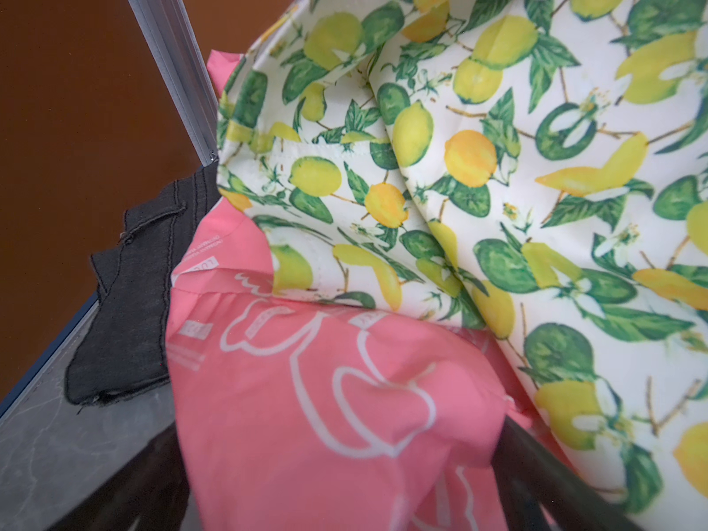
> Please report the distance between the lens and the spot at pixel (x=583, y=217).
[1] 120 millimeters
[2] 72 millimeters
1
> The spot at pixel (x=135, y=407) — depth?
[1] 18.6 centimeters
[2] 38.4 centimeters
1
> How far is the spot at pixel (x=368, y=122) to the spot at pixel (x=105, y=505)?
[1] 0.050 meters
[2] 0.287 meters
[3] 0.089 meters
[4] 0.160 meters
4
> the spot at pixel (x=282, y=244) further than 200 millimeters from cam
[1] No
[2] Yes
1
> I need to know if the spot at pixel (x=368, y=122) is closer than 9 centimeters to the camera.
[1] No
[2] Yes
1
